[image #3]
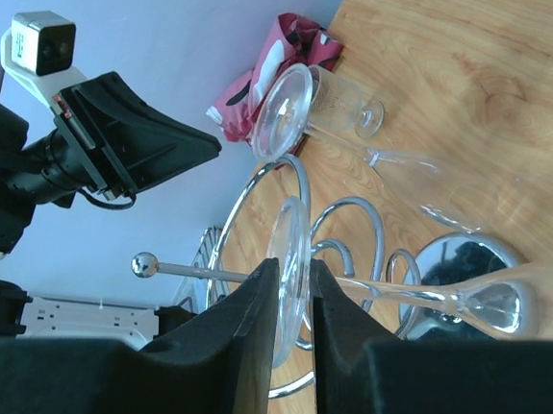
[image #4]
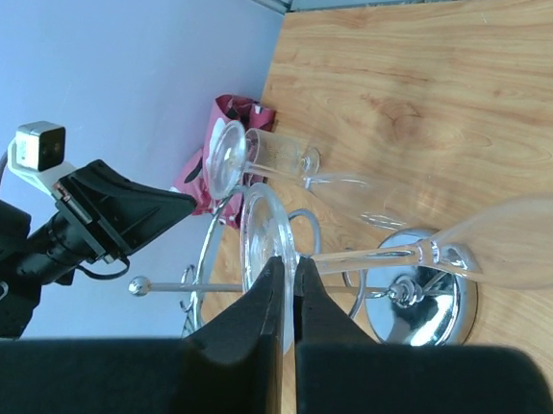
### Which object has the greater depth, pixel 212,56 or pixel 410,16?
I think pixel 212,56.

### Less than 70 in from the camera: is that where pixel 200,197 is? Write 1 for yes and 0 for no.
1

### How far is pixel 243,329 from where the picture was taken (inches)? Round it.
3 in from the camera.

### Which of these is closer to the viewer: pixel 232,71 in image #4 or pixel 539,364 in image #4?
That's pixel 539,364 in image #4.

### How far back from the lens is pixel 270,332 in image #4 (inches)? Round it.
Maybe 3 in.

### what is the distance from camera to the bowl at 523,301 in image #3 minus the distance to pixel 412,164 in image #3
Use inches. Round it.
That's about -6 in.

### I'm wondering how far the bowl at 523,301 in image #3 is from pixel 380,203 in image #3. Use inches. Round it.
Looks like 9 in.

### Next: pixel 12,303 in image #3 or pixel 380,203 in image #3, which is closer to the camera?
The closer one is pixel 380,203 in image #3.

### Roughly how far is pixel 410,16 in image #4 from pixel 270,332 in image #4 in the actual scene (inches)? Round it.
roughly 22 in

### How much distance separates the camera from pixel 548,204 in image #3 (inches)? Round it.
It's 13 in away.

